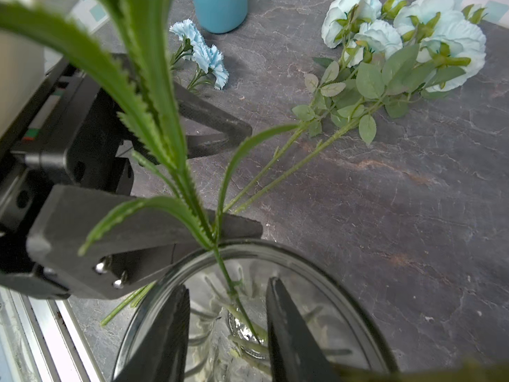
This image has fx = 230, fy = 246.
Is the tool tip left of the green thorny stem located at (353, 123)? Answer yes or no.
Yes.
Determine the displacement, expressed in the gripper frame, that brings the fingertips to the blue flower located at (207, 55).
30 mm left, 74 mm up and 341 mm forward.
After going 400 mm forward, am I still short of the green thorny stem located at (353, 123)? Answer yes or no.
No.
